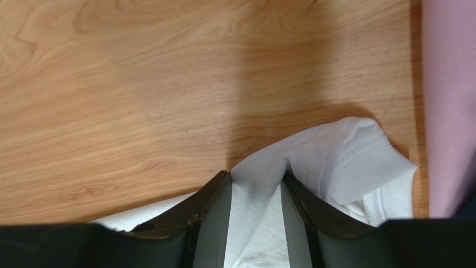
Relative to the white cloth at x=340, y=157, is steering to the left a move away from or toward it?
away from
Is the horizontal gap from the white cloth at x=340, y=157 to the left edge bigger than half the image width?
yes
